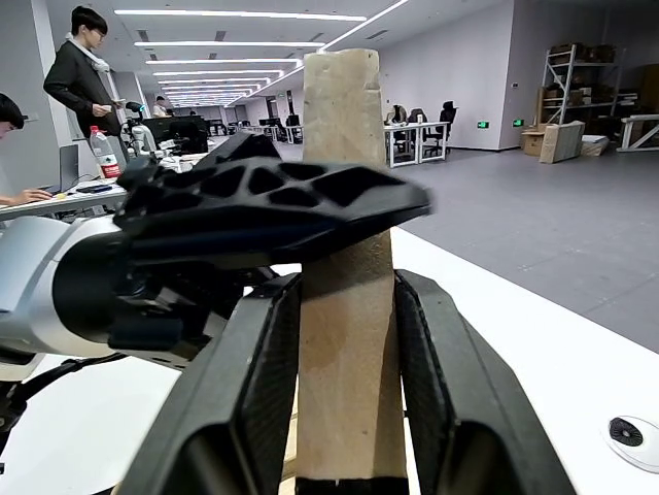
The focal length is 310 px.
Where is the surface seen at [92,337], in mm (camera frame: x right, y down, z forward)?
(-111, 33, 140)

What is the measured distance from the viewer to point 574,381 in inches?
13.33

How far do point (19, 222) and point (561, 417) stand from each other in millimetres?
439

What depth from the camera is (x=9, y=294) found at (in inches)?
5.35

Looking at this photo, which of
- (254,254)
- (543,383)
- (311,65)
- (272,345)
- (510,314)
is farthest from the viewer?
(510,314)

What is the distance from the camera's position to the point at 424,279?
0.285 feet

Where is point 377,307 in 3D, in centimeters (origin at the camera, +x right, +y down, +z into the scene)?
(1.1, 1.3, 9.2)

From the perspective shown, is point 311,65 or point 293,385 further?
point 311,65

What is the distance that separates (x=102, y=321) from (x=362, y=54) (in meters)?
0.15

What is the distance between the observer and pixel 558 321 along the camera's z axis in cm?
42.8

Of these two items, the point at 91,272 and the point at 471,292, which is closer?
the point at 91,272

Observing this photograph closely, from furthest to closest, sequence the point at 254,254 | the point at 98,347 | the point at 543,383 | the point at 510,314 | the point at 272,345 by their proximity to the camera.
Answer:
the point at 510,314 → the point at 543,383 → the point at 98,347 → the point at 254,254 → the point at 272,345

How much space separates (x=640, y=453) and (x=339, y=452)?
13.13 inches

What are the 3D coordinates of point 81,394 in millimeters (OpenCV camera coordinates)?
(-320, 162, 387)

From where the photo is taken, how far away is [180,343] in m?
0.11

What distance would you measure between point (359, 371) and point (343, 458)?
2.3 centimetres

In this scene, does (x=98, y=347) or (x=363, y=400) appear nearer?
(x=363, y=400)

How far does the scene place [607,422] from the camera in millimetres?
292

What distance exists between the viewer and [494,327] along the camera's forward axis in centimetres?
43.0

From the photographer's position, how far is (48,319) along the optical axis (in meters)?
0.14

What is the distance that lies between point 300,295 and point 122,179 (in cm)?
10.0

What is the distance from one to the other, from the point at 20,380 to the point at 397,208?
221 millimetres

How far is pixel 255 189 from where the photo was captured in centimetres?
9.7
